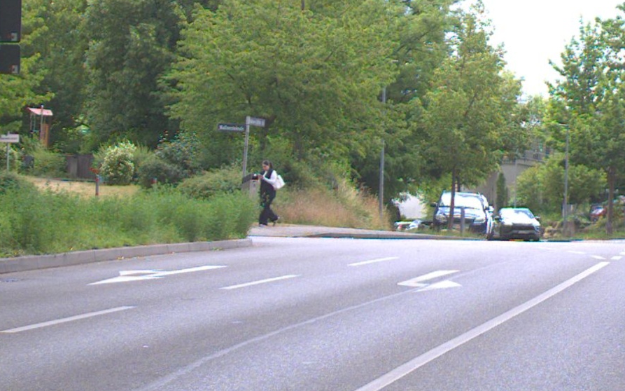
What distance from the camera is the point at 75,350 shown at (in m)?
15.6

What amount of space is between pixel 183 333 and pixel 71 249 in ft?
33.3

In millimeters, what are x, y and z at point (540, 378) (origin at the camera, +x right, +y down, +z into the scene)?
(1346, 1067, 14163)

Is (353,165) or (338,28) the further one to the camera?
(353,165)

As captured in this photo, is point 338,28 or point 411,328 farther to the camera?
point 338,28

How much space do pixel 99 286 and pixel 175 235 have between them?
28.4 ft

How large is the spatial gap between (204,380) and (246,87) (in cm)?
5114

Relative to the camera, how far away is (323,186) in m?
68.6

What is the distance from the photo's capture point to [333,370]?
47.0 ft

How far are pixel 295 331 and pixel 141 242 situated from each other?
1240 cm

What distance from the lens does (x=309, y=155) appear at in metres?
68.9

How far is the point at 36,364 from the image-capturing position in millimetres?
14460

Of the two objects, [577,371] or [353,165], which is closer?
[577,371]

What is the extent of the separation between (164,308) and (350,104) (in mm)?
47660

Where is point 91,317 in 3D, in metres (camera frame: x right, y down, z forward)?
(-1.68, 0.92, 18.26)

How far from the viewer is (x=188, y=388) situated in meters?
13.3

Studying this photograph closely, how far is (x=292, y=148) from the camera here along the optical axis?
69.2m

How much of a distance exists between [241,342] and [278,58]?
4983cm

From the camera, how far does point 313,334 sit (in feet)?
55.5

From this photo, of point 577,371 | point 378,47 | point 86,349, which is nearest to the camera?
point 577,371

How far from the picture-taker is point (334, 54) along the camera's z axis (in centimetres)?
6676

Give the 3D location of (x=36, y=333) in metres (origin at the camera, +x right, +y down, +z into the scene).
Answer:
(-1.91, 0.94, 16.61)

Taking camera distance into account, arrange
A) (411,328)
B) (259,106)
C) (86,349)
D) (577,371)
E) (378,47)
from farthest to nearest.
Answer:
(378,47) > (259,106) > (411,328) > (86,349) > (577,371)
